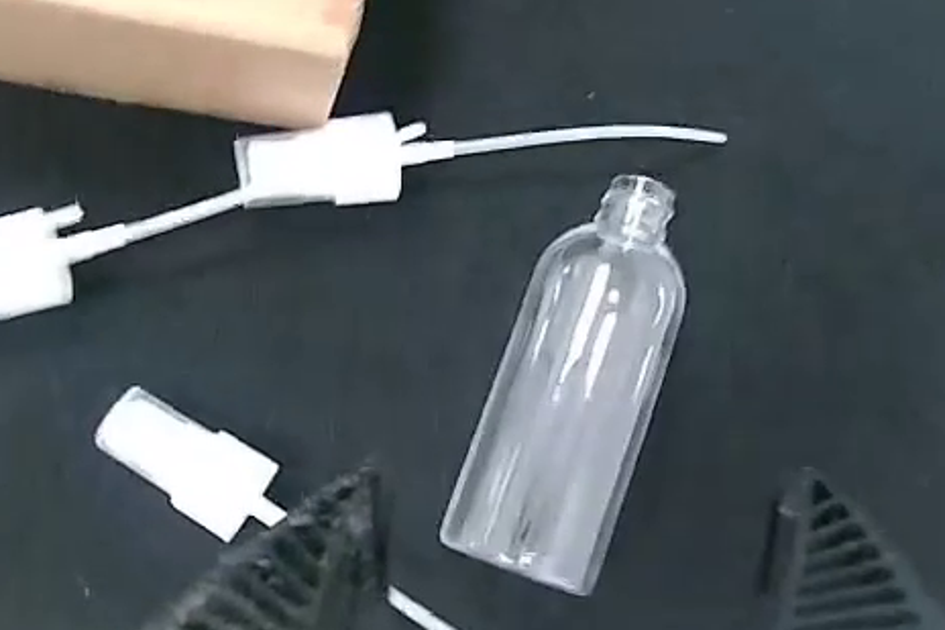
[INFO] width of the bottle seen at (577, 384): 4.1 centimeters
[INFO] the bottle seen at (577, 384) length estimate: 10.9 centimeters
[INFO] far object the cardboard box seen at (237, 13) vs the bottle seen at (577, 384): The bottle
